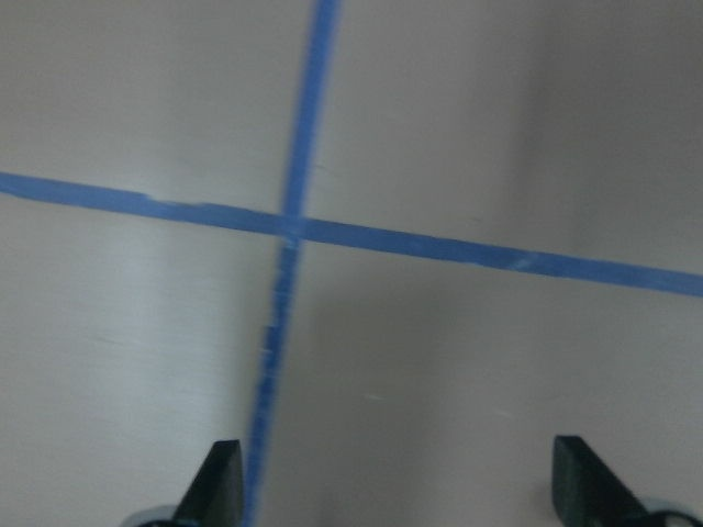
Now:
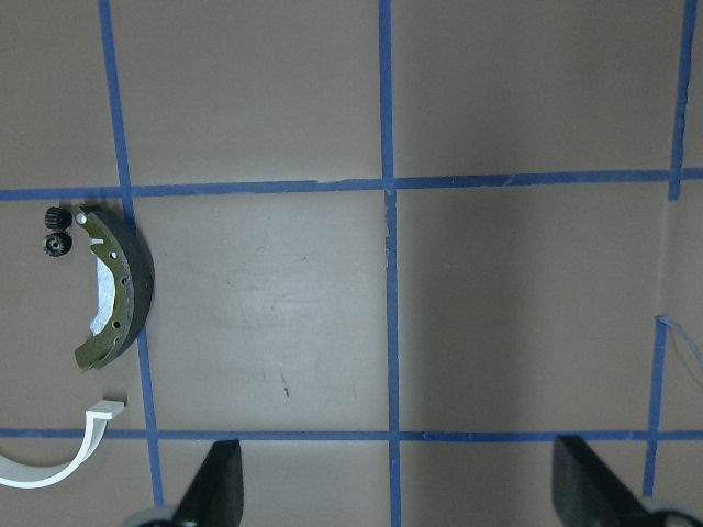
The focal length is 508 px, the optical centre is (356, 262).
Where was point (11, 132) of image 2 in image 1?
out of view
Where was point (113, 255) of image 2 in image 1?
out of view
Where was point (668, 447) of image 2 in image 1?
out of view
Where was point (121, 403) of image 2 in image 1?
out of view
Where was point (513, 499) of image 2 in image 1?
out of view
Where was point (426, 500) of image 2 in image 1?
out of view
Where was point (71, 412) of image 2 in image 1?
out of view
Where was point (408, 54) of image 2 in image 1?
out of view
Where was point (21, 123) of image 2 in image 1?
out of view
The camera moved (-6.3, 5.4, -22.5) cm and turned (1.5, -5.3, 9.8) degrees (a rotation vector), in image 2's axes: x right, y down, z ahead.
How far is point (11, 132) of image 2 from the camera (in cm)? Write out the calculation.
Match in image 1: out of view, so can't triangulate
Estimated depth ≈ 46.2 cm
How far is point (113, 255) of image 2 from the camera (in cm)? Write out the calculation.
Match in image 1: out of view, so can't triangulate
Estimated depth ≈ 45.2 cm
